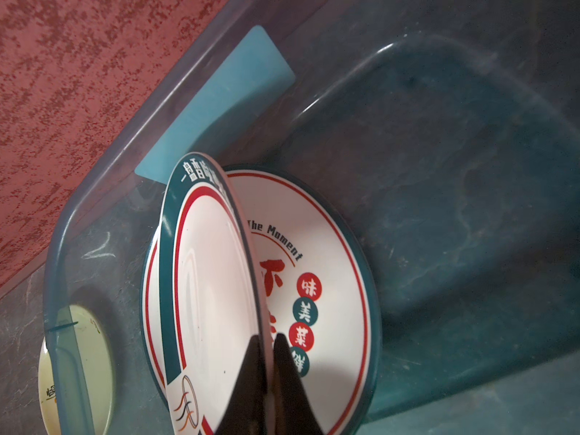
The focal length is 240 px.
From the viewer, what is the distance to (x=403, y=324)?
0.528 feet

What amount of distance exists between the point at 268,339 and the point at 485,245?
0.447ft

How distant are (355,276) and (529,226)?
0.304ft

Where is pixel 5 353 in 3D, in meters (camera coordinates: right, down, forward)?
(-0.469, 0.211, 0.356)

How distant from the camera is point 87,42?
15.6cm

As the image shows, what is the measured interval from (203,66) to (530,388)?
0.23 m

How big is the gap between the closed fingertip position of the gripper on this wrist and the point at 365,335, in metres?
0.07

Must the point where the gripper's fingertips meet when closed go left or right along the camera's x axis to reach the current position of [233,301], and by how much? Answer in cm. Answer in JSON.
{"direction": "left", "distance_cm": 1.9}

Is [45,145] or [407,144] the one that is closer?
[407,144]

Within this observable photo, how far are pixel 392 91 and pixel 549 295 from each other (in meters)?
0.14

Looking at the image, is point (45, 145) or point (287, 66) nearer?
point (287, 66)

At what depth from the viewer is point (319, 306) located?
15.6 cm

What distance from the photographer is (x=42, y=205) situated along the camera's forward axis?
0.28 meters

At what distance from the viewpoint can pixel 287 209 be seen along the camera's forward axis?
0.17m

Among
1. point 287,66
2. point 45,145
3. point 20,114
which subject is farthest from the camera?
point 45,145

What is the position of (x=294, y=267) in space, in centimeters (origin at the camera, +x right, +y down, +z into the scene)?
(0.2, 3.0, 16.2)

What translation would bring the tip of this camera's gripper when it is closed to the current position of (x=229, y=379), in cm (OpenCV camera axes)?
(-2.2, 3.4, 3.7)

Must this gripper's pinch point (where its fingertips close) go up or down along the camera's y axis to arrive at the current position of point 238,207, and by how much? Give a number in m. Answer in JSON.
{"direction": "up", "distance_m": 0.052}

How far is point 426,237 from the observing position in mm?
159

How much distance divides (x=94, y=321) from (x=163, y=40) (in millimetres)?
292

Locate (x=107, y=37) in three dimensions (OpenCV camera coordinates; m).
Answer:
(-0.132, -0.121, 0.159)

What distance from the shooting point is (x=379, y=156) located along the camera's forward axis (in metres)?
0.17

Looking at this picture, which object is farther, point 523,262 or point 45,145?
point 45,145

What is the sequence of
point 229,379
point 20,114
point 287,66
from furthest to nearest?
point 20,114
point 287,66
point 229,379

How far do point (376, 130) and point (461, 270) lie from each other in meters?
0.10

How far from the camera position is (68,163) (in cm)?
23.8

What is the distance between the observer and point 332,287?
0.502 ft
